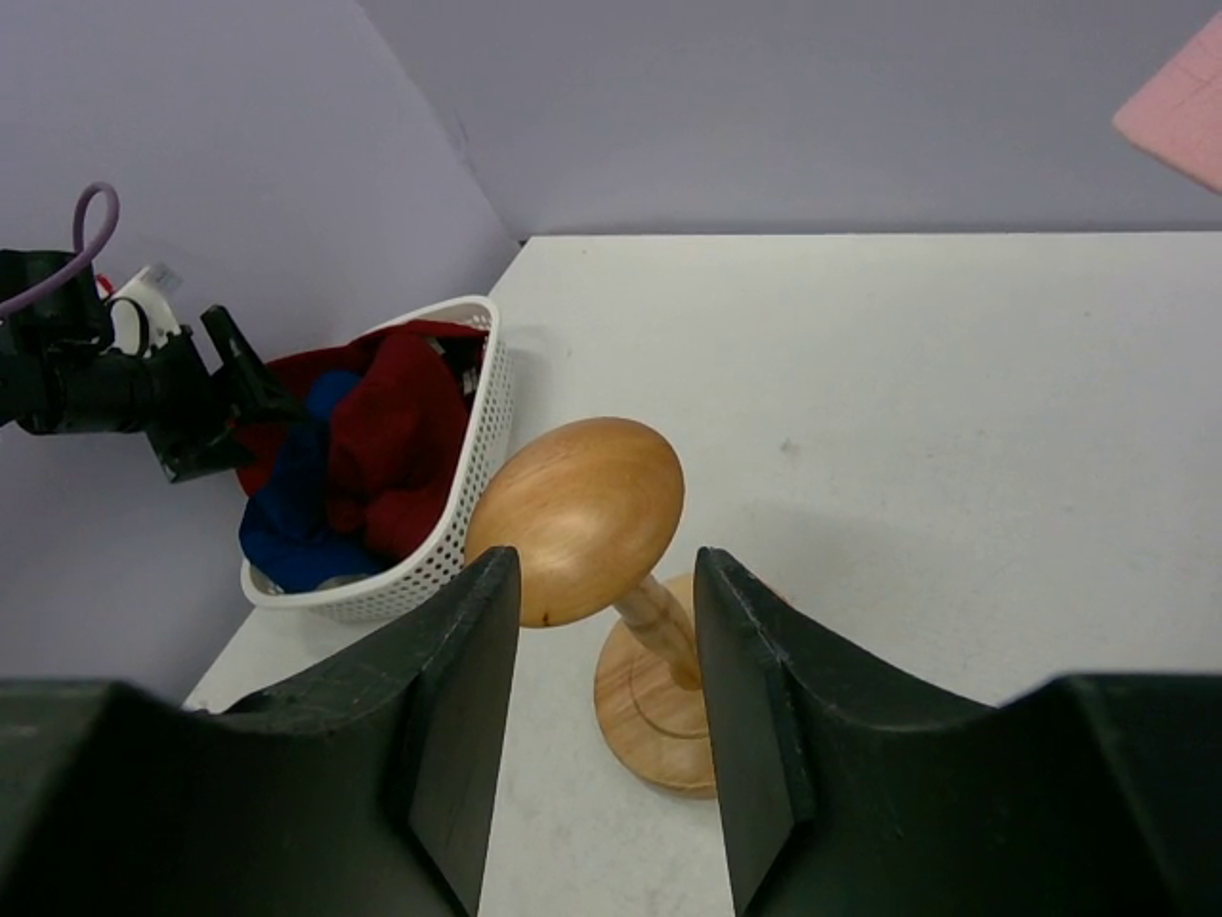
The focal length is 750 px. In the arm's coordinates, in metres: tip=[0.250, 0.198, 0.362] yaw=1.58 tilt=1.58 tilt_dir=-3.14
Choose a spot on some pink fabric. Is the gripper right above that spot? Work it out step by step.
Pink fabric: pixel (1173, 115)
Going straight down, the gripper lands at: (906, 896)
Offset right in the picture ≈ 0.139 m
Offset up in the picture ≈ 0.085 m
Picture right, in the arm's axes = (cos(yaw), sin(yaw)) = (cos(1.58), sin(1.58)) = (-0.009, 1.000)
Picture up, in the arm's axes = (-sin(yaw), cos(yaw)) = (-1.000, -0.009)
Move = offset right × picture right + offset up × picture up = 0.139 × (-0.009, 1.000) + 0.085 × (-1.000, -0.009) = (-0.086, 0.138) m
New position = tip + move = (0.250, 0.198) + (-0.086, 0.138) = (0.164, 0.336) m
Length of the move = √((-0.086)² + 0.138²) = 0.163 m
Lined up (within 0.02 m)? 0.163 ≥ 0.02, so no
